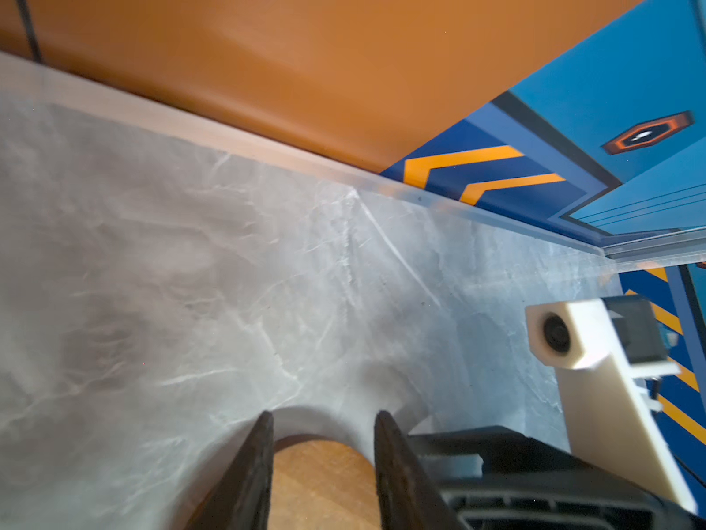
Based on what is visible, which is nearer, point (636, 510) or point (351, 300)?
point (636, 510)

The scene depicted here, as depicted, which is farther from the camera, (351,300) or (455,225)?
(455,225)

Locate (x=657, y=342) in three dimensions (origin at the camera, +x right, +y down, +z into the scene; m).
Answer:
(0.145, 0.035, 0.158)

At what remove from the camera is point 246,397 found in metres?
0.126

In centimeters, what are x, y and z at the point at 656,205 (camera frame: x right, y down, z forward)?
(36.3, -6.7, 39.4)

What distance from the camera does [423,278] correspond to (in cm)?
21.9

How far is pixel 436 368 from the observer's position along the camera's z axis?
20.9cm

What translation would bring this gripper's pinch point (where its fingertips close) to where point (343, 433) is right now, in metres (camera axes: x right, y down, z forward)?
(0.004, 0.031, 0.059)

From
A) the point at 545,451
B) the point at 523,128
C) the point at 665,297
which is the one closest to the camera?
the point at 545,451

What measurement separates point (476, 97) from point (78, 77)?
19.8cm

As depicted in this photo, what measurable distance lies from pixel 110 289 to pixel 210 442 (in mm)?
67

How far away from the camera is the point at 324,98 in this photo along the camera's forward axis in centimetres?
15.6

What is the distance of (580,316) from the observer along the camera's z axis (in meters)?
0.158

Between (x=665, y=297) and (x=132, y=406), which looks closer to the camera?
(x=132, y=406)

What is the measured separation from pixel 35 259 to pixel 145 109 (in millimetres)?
77

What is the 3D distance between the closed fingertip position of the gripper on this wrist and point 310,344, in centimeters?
5.9

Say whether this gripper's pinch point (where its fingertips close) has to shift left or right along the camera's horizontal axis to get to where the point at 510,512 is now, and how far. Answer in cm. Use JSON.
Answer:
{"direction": "right", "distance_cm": 6.8}

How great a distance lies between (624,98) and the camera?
188mm

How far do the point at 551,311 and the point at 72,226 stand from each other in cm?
22.2

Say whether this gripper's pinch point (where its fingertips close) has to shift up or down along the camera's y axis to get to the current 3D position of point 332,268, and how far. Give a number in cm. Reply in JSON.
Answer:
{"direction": "up", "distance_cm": 4.8}

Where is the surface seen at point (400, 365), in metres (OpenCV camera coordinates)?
(0.028, 0.058, 0.188)

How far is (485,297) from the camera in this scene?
0.267 m

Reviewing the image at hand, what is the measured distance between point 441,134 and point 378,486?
18.7cm

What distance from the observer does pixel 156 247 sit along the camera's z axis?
11.4cm

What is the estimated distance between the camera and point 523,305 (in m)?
0.308

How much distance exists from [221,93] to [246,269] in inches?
3.37

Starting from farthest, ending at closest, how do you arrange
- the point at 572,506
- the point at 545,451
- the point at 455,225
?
the point at 455,225
the point at 545,451
the point at 572,506
